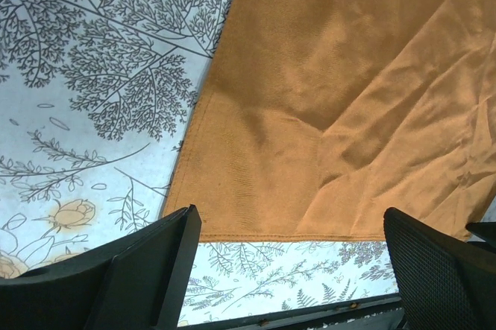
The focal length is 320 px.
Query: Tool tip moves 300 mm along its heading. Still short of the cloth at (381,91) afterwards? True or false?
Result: false
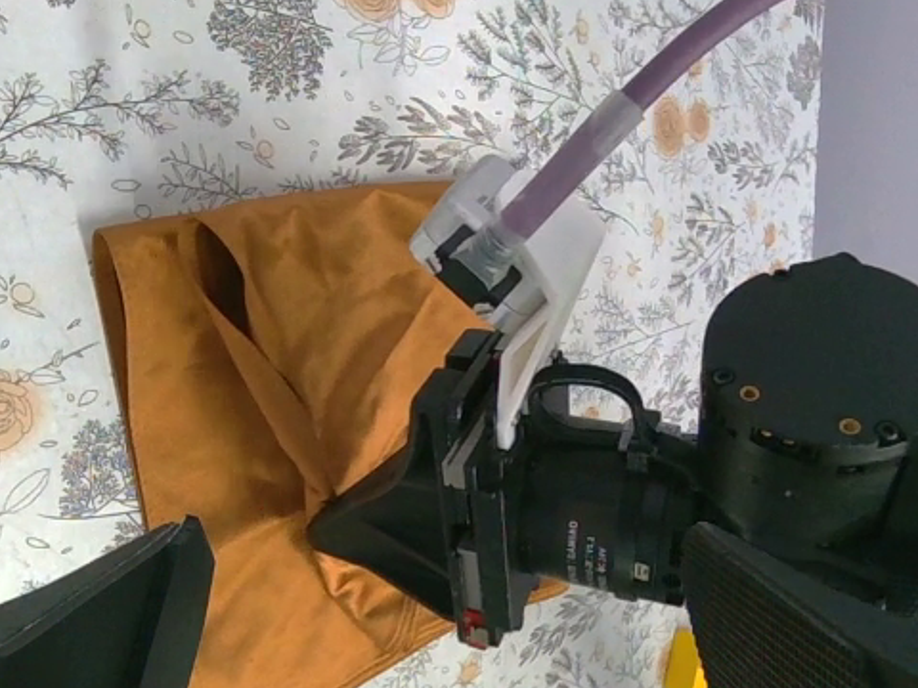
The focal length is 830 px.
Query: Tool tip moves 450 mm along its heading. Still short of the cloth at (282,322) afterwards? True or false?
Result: false
